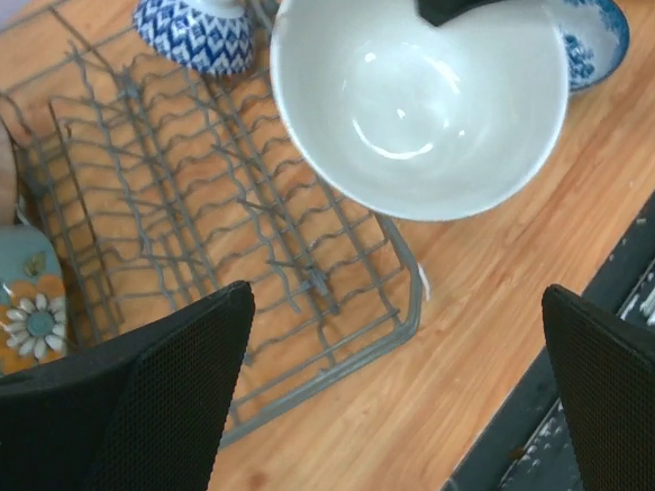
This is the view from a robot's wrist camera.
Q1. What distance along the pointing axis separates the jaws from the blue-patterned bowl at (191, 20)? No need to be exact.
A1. 0.33 metres

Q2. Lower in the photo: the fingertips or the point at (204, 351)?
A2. The point at (204, 351)

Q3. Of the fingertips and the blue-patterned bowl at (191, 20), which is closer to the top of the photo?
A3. The blue-patterned bowl at (191, 20)

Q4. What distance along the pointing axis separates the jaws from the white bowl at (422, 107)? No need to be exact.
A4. 0.11 metres

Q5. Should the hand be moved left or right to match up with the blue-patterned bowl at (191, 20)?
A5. Left

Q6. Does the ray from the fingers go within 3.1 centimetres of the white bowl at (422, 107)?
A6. Yes

